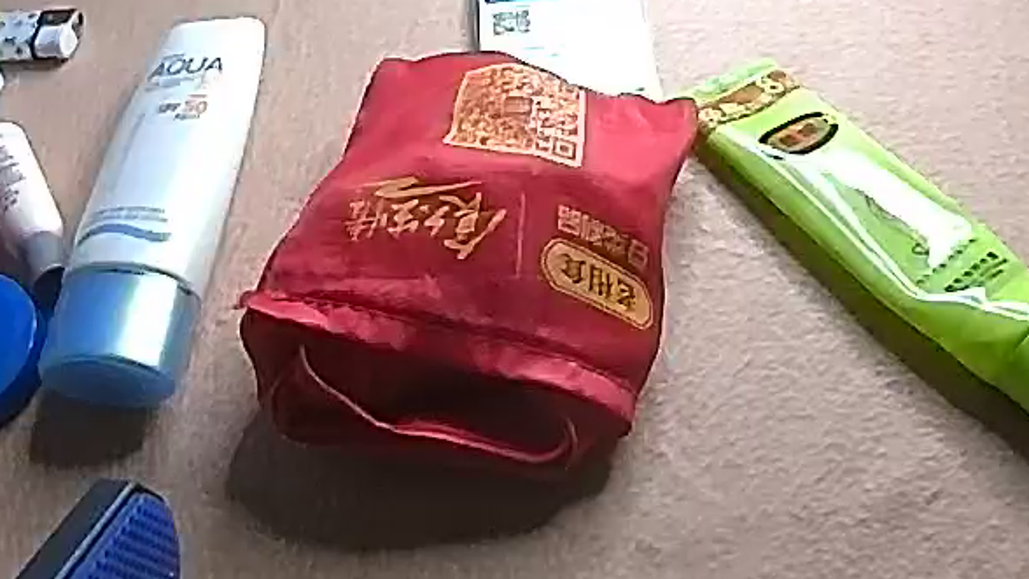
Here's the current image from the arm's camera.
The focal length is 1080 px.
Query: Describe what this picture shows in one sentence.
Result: Several small items, including a red fabric pouch with gold printing, a white tube with a blue cap and a shiny green packet, lie on a light brown surface.
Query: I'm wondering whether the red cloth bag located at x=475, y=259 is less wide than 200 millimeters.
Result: yes
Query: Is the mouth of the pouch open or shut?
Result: Open
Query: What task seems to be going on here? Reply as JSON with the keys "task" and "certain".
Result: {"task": "handling small items laid out on a surface, though the exact goal is not clear", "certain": false}
